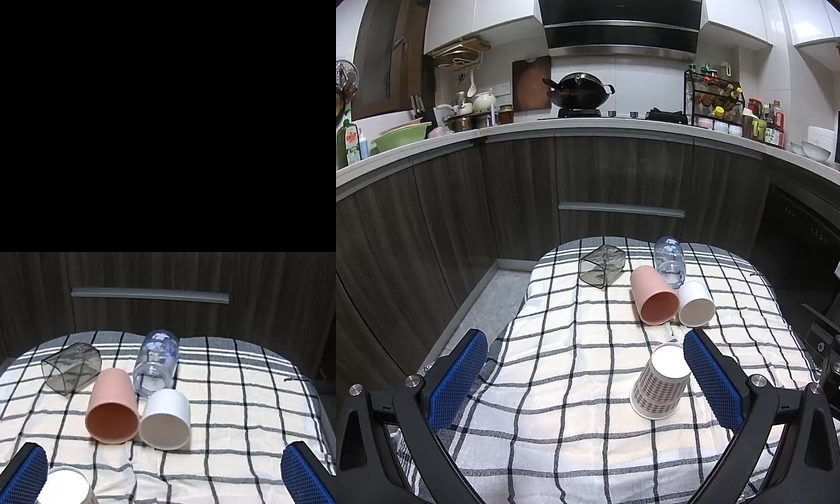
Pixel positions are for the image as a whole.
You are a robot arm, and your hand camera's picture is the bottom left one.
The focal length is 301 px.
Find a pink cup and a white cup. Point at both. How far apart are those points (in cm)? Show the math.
Pink cup: at (112, 414), depth ≈ 42.6 cm
White cup: at (165, 419), depth ≈ 38.2 cm
Offset in the image plane ≈ 7.7 cm
Depth offset = 42.6 − 38.2 = 4.4 cm
Total distance = √(offset in the image plane² + depth offset²) = √(7.7² + 4.4²) = 8.9 cm
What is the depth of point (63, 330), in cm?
118.7
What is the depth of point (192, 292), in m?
1.052
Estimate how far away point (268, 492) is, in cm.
34.2
